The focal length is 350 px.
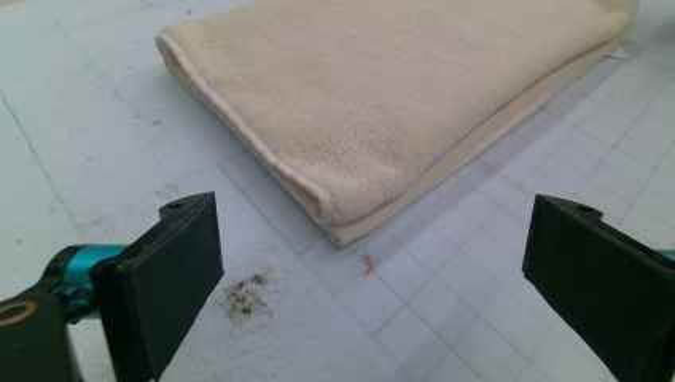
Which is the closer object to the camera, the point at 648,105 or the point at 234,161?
the point at 234,161

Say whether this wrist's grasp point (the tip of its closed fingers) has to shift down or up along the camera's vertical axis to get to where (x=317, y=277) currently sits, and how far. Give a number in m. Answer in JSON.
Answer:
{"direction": "down", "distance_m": 0.030}

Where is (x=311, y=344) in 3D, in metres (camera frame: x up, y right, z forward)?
(-0.060, -0.010, 0.134)

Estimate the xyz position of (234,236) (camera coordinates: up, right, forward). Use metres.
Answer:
(-0.021, -0.048, 0.161)

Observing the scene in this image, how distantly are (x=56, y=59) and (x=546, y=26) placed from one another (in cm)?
35.6

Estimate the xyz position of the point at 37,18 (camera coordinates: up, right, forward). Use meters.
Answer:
(0.137, -0.237, 0.271)

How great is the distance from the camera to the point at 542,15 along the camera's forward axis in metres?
0.272

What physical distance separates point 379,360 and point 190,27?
8.76 inches

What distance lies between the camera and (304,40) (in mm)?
229

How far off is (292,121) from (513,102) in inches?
5.56

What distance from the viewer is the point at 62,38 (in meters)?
0.255

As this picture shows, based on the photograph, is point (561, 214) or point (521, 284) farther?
point (521, 284)

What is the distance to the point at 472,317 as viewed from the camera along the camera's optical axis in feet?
0.475

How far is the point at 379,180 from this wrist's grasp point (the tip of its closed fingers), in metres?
0.048

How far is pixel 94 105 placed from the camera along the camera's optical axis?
212mm

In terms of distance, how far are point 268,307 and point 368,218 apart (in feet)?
0.193

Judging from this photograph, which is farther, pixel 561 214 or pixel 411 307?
pixel 411 307

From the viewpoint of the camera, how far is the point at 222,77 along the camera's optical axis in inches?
7.81

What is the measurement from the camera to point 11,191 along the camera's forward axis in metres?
0.169

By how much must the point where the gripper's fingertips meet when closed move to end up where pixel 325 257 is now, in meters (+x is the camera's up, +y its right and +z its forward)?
(-0.023, -0.015, 0.044)

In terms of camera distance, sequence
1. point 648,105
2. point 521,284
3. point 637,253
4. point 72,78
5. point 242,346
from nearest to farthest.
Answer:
1. point 637,253
2. point 242,346
3. point 521,284
4. point 72,78
5. point 648,105

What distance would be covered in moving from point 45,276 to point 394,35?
0.233 m

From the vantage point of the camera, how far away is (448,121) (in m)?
0.185

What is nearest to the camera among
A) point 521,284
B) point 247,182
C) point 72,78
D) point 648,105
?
point 521,284

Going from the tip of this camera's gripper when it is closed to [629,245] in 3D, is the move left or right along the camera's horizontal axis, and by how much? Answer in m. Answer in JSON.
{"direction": "right", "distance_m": 0.048}

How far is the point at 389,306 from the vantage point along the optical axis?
145mm

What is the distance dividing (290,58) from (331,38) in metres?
0.036
